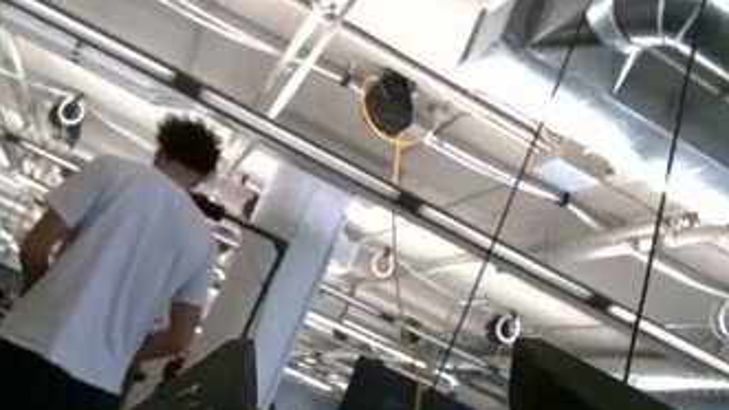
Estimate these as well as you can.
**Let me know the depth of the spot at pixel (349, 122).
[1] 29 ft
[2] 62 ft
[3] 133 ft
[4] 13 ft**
4

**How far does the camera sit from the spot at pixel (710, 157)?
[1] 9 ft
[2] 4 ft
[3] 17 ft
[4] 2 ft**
1

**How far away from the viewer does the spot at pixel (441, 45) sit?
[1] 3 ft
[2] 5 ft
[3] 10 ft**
3

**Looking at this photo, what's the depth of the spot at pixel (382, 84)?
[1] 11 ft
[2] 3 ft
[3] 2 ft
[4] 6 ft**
1

